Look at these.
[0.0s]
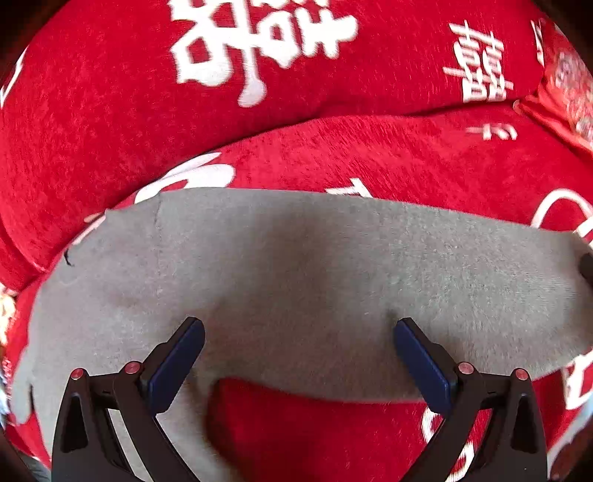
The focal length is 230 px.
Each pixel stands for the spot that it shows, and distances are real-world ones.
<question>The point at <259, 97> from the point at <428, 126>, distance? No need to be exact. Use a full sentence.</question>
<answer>Taking depth into account, the point at <259, 97> and the point at <428, 126> are 208 mm apart.</answer>
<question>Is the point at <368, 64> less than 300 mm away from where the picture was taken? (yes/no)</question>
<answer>Yes</answer>
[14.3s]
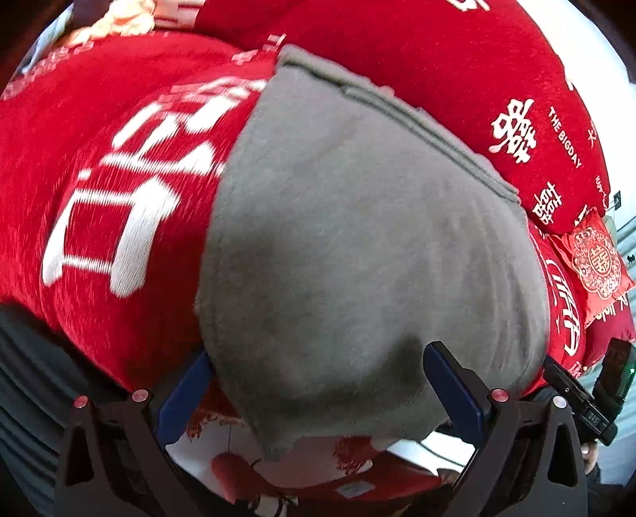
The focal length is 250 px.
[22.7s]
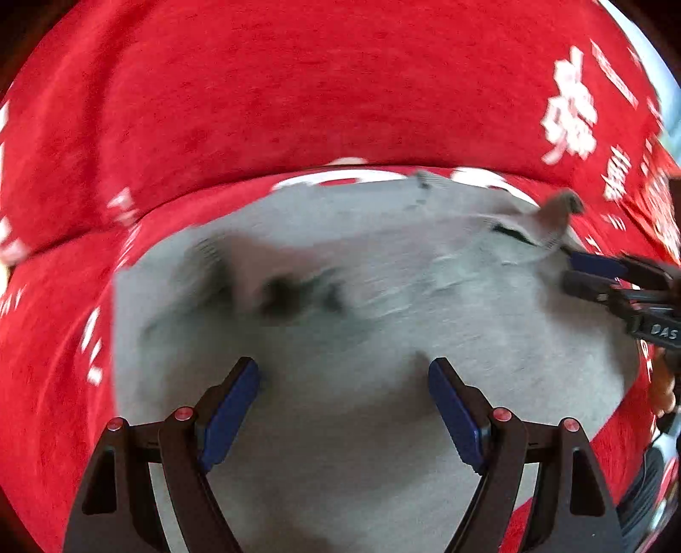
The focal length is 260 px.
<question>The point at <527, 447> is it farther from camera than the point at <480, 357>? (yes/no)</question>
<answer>No</answer>
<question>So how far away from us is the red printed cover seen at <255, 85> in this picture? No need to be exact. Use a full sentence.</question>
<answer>Looking through the camera, the red printed cover seen at <255, 85> is about 136 mm away.</answer>
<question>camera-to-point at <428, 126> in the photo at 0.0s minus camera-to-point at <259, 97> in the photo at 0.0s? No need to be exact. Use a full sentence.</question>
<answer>From the viewpoint, the point at <428, 126> in the photo at 0.0s is farther than the point at <259, 97> in the photo at 0.0s by approximately 42 mm.</answer>
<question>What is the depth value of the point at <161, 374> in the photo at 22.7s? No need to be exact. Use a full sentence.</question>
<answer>Measured from the camera, the point at <161, 374> in the photo at 22.7s is 121 mm away.</answer>
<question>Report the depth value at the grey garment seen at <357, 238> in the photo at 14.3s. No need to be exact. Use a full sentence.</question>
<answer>The distance between the lens and the grey garment seen at <357, 238> in the photo at 14.3s is 119 mm.</answer>
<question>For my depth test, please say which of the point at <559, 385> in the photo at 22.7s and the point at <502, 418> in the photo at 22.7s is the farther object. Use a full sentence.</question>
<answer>Of the two, the point at <559, 385> in the photo at 22.7s and the point at <502, 418> in the photo at 22.7s, the farther is the point at <559, 385> in the photo at 22.7s.</answer>
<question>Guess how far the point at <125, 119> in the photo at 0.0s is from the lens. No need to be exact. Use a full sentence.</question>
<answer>From where the picture was taken, the point at <125, 119> in the photo at 0.0s is about 146 mm away.</answer>
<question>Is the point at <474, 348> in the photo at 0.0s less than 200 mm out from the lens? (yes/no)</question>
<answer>Yes</answer>
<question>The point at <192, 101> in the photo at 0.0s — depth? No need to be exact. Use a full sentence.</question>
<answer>Looking through the camera, the point at <192, 101> in the photo at 0.0s is about 162 mm away.</answer>
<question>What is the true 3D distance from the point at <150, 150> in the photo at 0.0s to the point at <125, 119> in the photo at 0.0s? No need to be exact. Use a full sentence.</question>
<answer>distance from the point at <150, 150> in the photo at 0.0s to the point at <125, 119> in the photo at 0.0s is roughly 48 mm</answer>
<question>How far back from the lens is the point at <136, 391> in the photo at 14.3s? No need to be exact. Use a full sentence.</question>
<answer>The point at <136, 391> in the photo at 14.3s has a depth from the camera of 62 mm.</answer>
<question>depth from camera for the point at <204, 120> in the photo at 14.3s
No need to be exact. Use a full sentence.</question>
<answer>The image puts the point at <204, 120> in the photo at 14.3s at a depth of 114 mm.</answer>
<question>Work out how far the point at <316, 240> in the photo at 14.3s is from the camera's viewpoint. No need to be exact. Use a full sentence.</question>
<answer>The z-distance from the camera to the point at <316, 240> in the photo at 14.3s is 110 mm.</answer>
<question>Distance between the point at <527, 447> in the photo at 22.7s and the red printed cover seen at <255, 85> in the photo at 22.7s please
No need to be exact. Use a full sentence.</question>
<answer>The point at <527, 447> in the photo at 22.7s and the red printed cover seen at <255, 85> in the photo at 22.7s are 238 mm apart.</answer>
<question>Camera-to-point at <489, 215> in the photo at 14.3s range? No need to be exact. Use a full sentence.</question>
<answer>From the lens, the point at <489, 215> in the photo at 14.3s is about 210 mm away.</answer>
